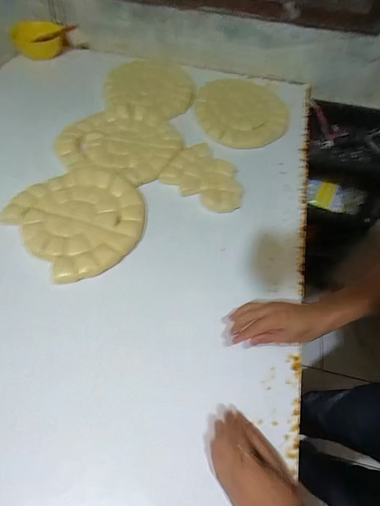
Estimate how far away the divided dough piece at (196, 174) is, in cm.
69.8
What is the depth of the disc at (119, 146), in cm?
74.1
